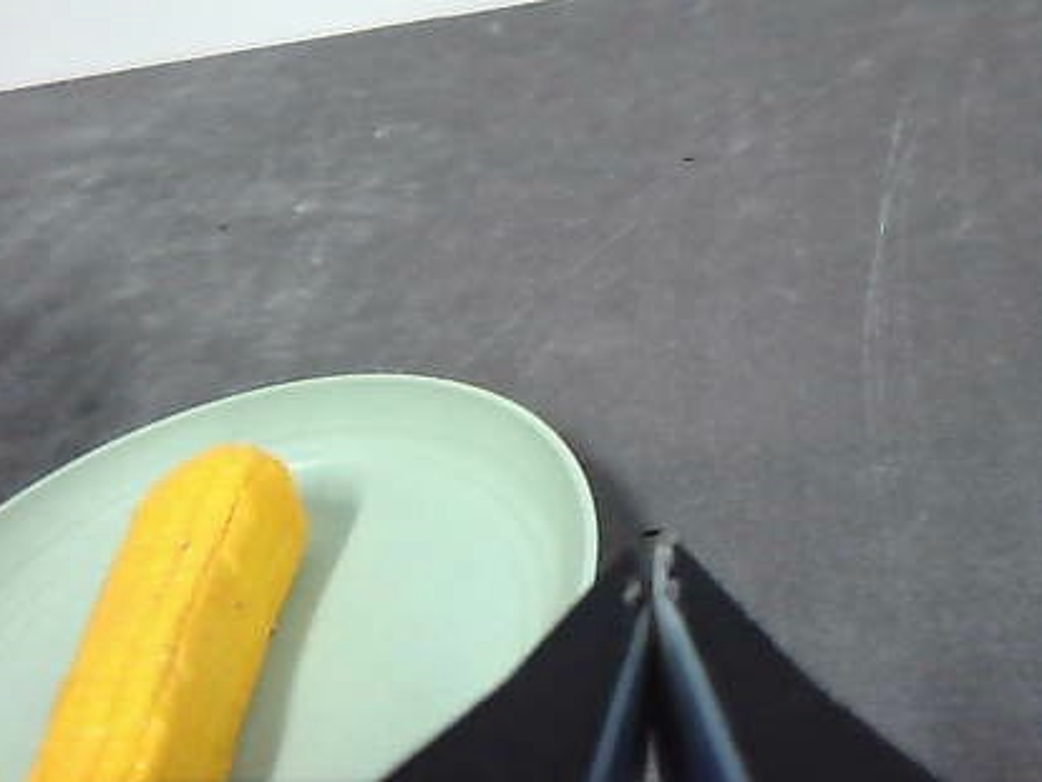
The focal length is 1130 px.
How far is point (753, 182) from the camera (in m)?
0.478
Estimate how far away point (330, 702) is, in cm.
27.8
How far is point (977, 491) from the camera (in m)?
0.302
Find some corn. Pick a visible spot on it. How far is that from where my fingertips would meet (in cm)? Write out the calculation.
Where the fingertips would meet: at (653, 574), depth ~ 13.4 cm
Corn: at (177, 624), depth ~ 25.9 cm
Ahead = object depth - fingertip depth = 25.9 - 13.4 = 12.5 cm
Right of the fingertips ~ -10.8 cm
Down from the fingertips ~ 3.5 cm
Total distance = sqrt(ahead**2 + right**2 + down**2) = sqrt(12.5**2 + (-10.8)**2 + 3.5**2) = 16.9 cm
